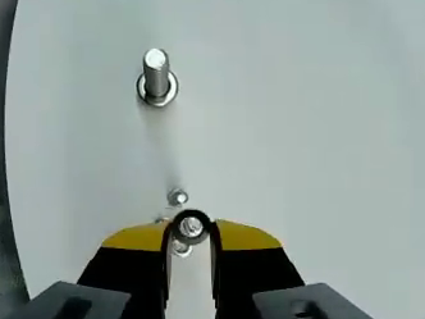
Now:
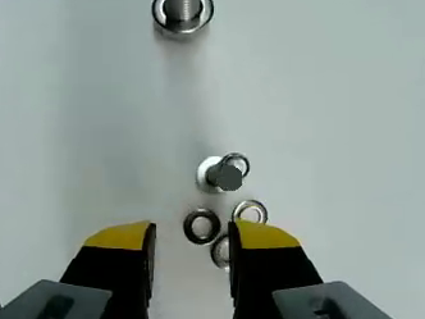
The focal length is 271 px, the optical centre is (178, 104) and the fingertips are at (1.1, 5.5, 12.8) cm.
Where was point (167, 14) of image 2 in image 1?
[146, 90]
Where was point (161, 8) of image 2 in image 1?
[143, 86]
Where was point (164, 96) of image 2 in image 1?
[144, 148]
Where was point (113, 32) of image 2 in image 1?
[108, 97]
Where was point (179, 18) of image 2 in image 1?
[155, 95]
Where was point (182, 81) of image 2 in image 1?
[157, 139]
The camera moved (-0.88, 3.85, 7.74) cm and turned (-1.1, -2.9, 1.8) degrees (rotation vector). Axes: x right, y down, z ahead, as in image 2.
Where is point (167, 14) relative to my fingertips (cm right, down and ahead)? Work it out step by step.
Same point in image 1: (146, 90)
Lens distortion: small
With the camera's turn undone = (146, 90) rotated by (1.1, 2.9, -1.8) degrees = (159, 86)
Shift in y = 86 − 14 = 72 px
Pixels from centre = 86 − 104 = -18 px
Depth = (focal length × move down − pixels from centre × move ahead) ÷ shift = (271 × 3.85 − (-18) × 7.74) ÷ 72 = (1043.35 − (-139.32)) ÷ 72 = 1182.67 ÷ 72 = 16.4 cm
Right of the camera ≈ -0.8 cm
Down from the camera ≈ -5.7 cm
From the fingertips = (right, down, depth) − fingertips = (-0.8, -5.7, 16.4) − (1.1, 5.5, 12.8) = (-1.9, -11.2, 3.6) cm
Is that point where the fingertips would close? no
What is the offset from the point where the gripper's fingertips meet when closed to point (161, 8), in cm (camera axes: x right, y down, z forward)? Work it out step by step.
Same point in image 1: (143, 86)
Lens distortion: small
With the camera's turn undone = (143, 86) rotated by (1.1, 2.9, -1.8) degrees = (156, 82)
Shift in y = 82 − 8 = 74 px
Pixels from centre = 82 − 104 = -22 px
Depth = (focal length × move down − pixels from centre × move ahead) ÷ shift = (271 × 3.85 − (-22) × 7.74) ÷ 74 = (1043.35 − (-170.28)) ÷ 74 = 1213.63 ÷ 74 = 16.4 cm
Right of the camera ≈ -1.1 cm
Down from the camera ≈ -6.1 cm
From the fingertips = (right, down, depth) − fingertips = (-1.1, -6.1, 16.4) − (1.1, 5.5, 12.8) = (-2.2, -11.6, 3.6) cm
Is that point where the fingertips would close? no
